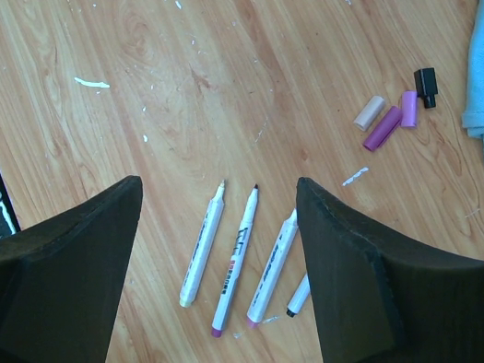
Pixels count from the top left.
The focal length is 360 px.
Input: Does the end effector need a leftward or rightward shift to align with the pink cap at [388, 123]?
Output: That's right.
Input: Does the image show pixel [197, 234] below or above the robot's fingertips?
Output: Pixel [197, 234] appears below the robot's fingertips in the image.
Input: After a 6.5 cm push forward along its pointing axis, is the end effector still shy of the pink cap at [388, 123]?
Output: Yes.
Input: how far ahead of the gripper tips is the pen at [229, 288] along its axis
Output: Estimated 1.7 cm.
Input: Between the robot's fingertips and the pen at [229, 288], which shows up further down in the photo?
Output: In the photo, the pen at [229, 288] appears further down.
